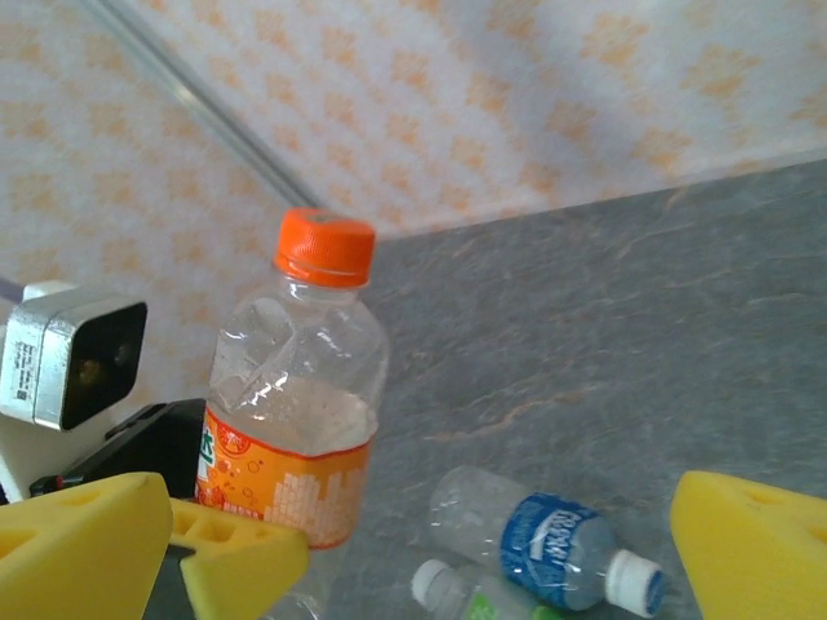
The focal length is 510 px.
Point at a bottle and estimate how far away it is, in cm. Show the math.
Position in the image: (552, 545)
Endpoints: (527, 588), (570, 502)
Size in pixels = sqrt((570 - 527)^2 + (588 - 502)^2) = 96 px
Actual size: about 6.0 cm
Distance = focal length * actual size / size in pixels = 510 * 6.0 / 96 = 31.9 cm
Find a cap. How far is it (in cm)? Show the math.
Position in the image: (326, 248)
Endpoints: (280, 238), (372, 259)
Size in pixels = sqrt((372 - 280)^2 + (259 - 238)^2) = 94 px
Actual size: about 2.9 cm
Distance = focal length * actual size / size in pixels = 510 * 2.9 / 94 = 15.7 cm
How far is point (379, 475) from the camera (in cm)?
52.6
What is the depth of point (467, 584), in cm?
33.9
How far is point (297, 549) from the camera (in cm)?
16.8
